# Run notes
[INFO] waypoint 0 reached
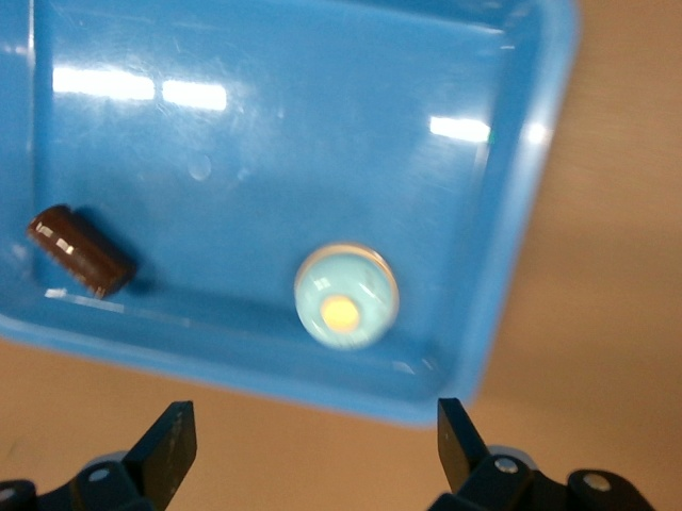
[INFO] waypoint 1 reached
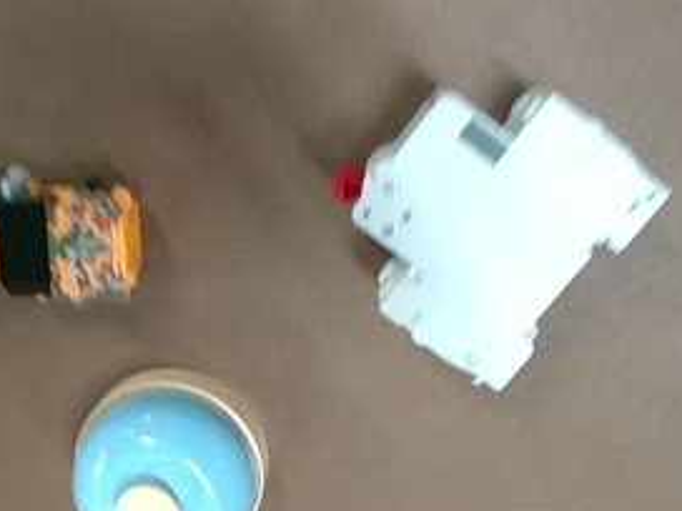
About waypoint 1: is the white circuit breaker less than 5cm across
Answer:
no
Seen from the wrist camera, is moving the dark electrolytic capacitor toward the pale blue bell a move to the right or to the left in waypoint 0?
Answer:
right
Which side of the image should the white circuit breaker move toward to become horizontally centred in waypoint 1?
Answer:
left
